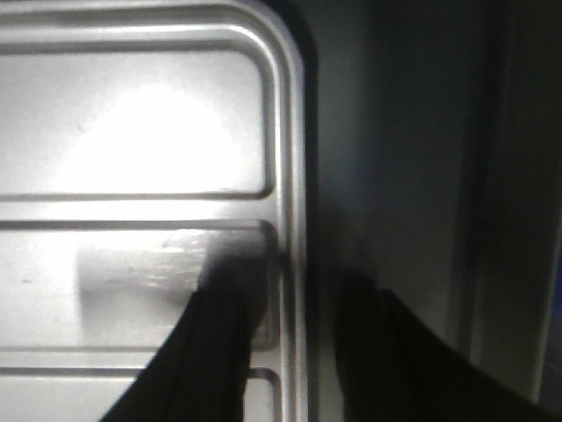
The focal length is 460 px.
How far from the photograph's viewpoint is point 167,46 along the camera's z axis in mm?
103

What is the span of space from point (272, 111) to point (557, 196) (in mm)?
68

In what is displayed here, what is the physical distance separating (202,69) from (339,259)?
0.191 ft

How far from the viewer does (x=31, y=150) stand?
4.37 inches

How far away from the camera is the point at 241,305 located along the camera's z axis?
0.113 meters

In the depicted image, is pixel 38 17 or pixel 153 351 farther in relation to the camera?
pixel 153 351

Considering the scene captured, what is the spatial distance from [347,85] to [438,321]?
0.227 ft

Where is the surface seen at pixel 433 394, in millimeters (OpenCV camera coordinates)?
(24, 29, 74)

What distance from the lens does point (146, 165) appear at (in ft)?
0.364

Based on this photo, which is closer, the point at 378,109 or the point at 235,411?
the point at 235,411

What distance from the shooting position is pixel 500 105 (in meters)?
0.110

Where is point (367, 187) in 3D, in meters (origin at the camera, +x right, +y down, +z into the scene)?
(0.022, -0.006, 0.116)

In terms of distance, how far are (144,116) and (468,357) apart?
10.7 centimetres

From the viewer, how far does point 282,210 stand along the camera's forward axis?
11.4 centimetres

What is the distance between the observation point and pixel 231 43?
10.3 centimetres

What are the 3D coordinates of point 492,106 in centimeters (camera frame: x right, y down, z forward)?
(5.1, -2.5, 11.0)

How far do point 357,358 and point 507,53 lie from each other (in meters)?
0.076

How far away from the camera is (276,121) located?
0.354ft

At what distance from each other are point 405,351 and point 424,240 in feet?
0.136

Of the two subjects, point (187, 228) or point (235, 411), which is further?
point (187, 228)

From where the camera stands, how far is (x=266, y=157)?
0.110 metres
